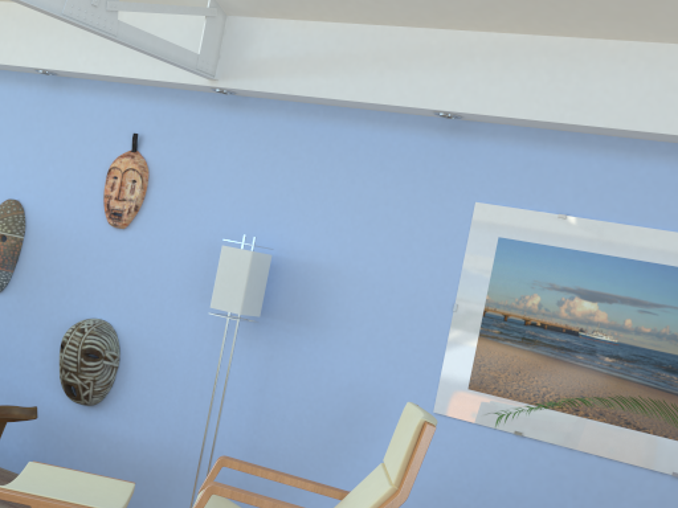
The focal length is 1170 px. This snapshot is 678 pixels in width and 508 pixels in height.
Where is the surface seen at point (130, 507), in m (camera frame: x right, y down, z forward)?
(-1.06, 1.30, 5.91)

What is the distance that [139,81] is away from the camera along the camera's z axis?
6007 millimetres

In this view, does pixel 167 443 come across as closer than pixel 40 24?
Yes

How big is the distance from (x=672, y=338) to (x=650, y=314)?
0.40 feet

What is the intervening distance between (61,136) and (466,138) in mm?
2368

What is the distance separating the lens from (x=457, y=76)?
16.7 ft

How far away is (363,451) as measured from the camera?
5.34 meters

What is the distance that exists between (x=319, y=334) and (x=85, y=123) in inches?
73.4

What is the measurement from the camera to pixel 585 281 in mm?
4953

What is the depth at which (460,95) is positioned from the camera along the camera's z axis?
5082 mm

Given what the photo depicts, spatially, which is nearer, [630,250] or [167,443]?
[630,250]

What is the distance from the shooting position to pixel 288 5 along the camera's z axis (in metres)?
5.41

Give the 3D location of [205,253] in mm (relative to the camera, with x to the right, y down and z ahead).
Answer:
(-667, -3, 5853)

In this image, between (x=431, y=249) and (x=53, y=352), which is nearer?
(x=431, y=249)

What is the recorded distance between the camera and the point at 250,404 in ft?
18.5

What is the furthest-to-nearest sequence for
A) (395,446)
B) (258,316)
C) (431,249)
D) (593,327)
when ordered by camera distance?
1. (258,316)
2. (431,249)
3. (593,327)
4. (395,446)

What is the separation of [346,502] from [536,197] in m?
1.52

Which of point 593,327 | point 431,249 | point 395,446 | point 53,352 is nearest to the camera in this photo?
point 395,446

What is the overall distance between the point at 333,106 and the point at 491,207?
3.11 feet

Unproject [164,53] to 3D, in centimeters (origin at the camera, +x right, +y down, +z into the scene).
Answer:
(-79, -92, 532)

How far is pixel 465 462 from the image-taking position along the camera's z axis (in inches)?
201

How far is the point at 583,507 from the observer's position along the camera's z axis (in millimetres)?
4872

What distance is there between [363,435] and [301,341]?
0.54m
